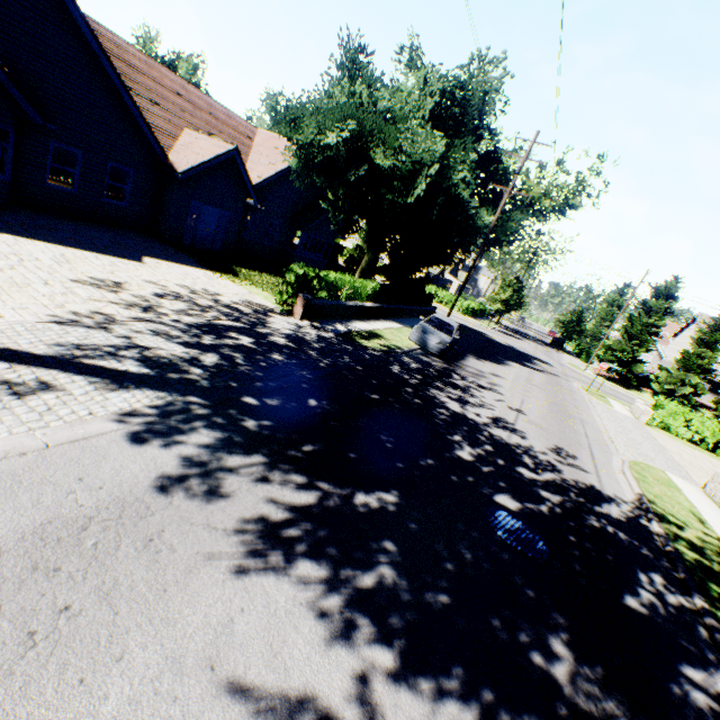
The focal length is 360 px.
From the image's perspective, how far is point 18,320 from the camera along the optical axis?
21.5 ft

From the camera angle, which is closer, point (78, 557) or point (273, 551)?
point (78, 557)

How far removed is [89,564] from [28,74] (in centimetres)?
1661

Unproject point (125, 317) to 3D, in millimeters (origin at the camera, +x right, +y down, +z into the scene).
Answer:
(-5406, -972, 8297)

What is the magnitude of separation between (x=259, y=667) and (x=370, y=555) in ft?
6.25

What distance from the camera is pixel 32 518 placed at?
3514mm

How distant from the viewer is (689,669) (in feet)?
16.7

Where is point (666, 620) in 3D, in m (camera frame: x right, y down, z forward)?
(5.04, 4.28, 5.91)

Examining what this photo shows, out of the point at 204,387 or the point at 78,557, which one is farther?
the point at 204,387

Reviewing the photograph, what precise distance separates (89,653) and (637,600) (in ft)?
25.5

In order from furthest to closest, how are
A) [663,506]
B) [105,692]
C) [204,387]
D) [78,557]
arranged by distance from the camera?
[663,506]
[204,387]
[78,557]
[105,692]

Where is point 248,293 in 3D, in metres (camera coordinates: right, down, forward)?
(-4.54, -2.72, 14.61)

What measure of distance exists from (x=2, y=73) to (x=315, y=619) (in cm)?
1616

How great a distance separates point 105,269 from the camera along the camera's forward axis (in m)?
10.7

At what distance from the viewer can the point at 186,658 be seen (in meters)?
2.98

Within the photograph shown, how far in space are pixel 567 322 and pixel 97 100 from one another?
65.1 meters

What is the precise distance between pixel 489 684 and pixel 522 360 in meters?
27.3

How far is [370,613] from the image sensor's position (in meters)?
3.98

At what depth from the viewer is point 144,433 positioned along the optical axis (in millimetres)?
5133

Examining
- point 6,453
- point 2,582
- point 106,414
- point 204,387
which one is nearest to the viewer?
point 2,582

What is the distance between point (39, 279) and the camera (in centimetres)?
839

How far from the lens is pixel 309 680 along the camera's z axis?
3180mm

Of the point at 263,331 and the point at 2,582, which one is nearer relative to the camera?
the point at 2,582
